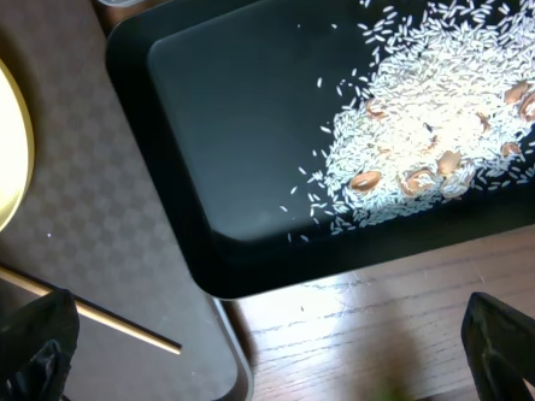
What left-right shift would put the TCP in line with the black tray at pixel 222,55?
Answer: For the black tray at pixel 222,55: 0.030 meters left.
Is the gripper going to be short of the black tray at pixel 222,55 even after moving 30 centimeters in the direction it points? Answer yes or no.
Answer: no
